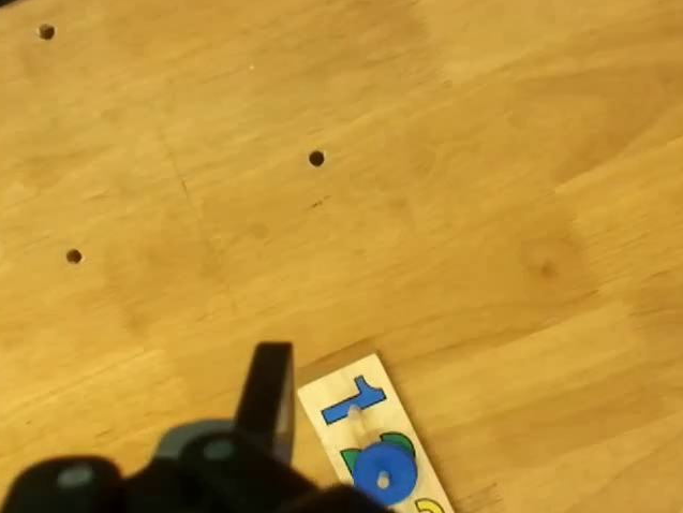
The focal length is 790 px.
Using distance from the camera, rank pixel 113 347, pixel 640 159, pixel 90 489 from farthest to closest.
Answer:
pixel 113 347 > pixel 640 159 > pixel 90 489

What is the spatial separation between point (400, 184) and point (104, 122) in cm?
17.7

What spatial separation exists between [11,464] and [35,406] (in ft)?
0.135

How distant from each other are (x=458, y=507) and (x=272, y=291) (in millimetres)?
172

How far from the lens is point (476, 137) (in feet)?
1.474

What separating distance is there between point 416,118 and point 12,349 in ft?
0.930

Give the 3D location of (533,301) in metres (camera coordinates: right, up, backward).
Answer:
(0.112, -0.026, -0.454)

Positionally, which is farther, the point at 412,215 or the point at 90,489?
the point at 412,215

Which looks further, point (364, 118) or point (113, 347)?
point (113, 347)

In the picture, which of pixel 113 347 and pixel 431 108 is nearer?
pixel 431 108

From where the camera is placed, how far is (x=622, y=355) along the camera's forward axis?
0.452 meters

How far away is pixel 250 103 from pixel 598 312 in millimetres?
235

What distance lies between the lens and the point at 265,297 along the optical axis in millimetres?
472

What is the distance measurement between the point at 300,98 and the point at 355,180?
0.057m

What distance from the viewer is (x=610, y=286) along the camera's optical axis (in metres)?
0.449

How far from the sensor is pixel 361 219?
460 millimetres

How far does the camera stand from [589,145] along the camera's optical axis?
1.455 ft

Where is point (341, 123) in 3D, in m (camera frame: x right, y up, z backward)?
(0.000, 0.076, -0.456)

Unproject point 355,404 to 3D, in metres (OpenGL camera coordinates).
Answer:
(0.008, -0.088, -0.465)

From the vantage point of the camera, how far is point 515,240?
0.452m

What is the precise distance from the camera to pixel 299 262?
466 mm

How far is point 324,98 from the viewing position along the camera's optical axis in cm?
45.6

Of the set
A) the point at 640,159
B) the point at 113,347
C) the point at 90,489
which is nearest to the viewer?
the point at 90,489
